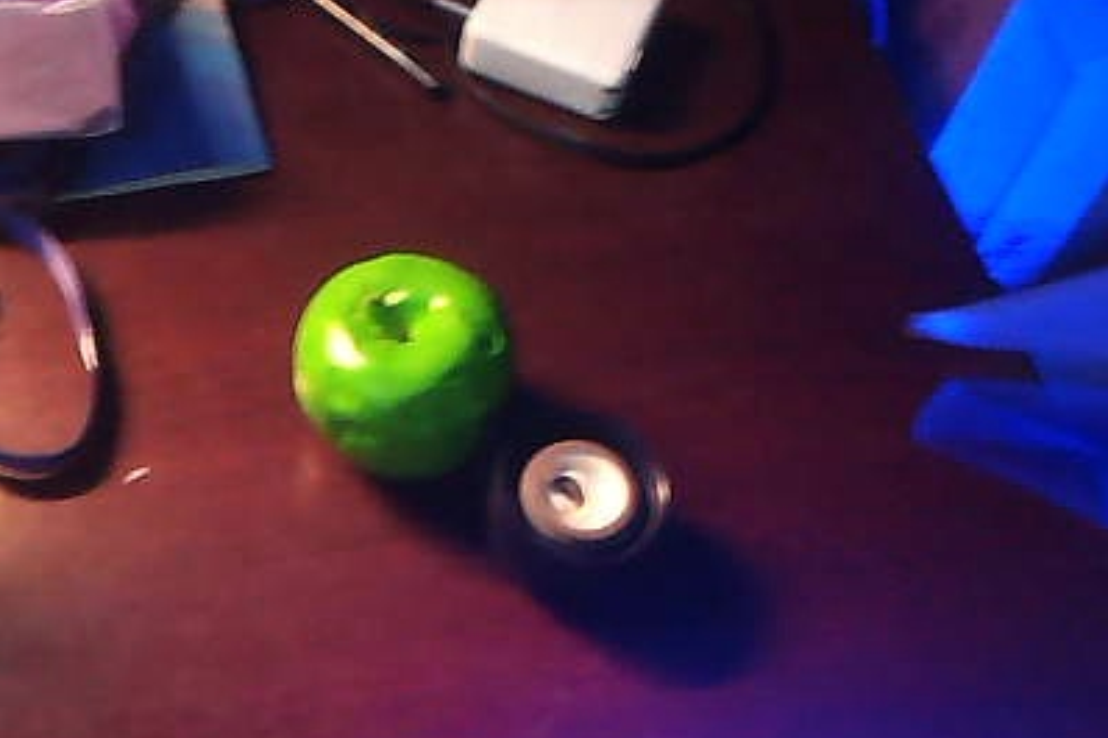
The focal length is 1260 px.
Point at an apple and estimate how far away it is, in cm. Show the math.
Pixel: (402, 341)
Edges: (345, 453), (455, 266)
Apparent size = √((455 − 345)² + (453 − 266)²) = 217 px
Real size ≈ 7.8 cm
Depth = focal length × real size ÷ apparent size = 1260 × 7.8 ÷ 217 = 45.3 cm
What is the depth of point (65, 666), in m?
0.438
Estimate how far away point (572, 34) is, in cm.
59.0
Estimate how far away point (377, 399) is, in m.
0.435
